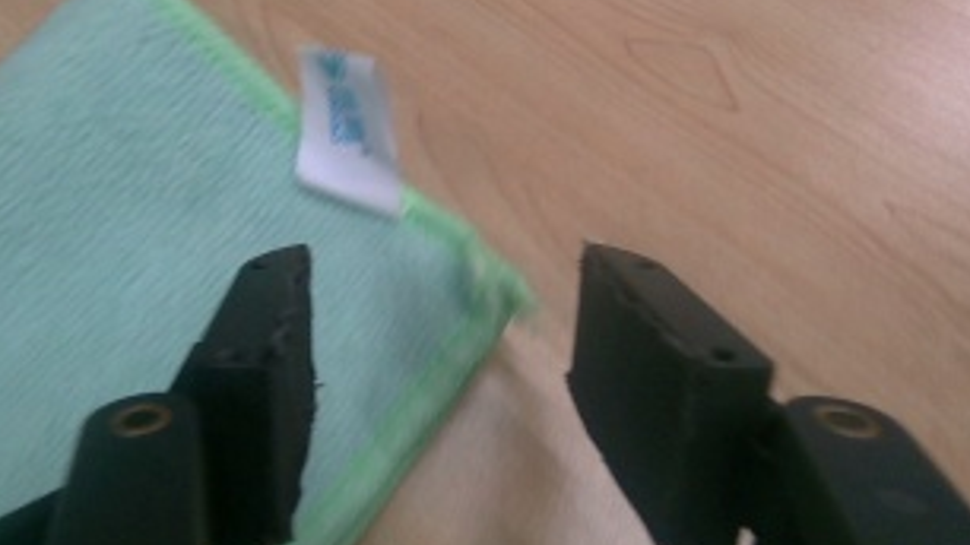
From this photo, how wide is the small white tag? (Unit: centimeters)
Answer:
Looks like 2.1 cm.
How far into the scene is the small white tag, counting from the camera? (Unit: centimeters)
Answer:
The depth is 15.8 cm.
